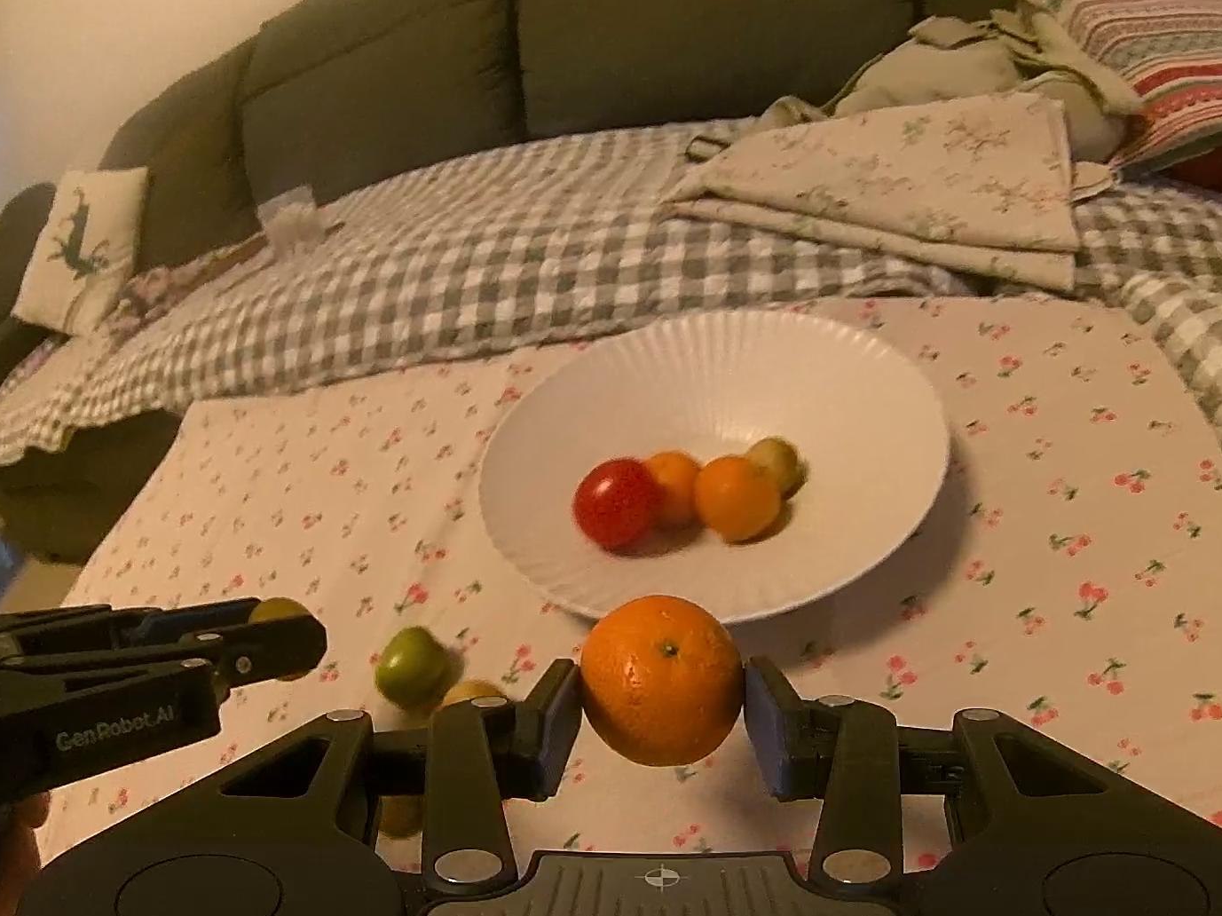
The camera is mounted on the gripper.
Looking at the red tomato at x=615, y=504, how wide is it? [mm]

Something like 37 mm.

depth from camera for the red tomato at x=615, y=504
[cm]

Around 27 cm.

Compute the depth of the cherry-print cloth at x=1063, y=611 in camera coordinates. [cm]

That's 23 cm.

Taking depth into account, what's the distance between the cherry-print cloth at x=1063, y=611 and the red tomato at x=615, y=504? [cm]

Close to 19 cm.

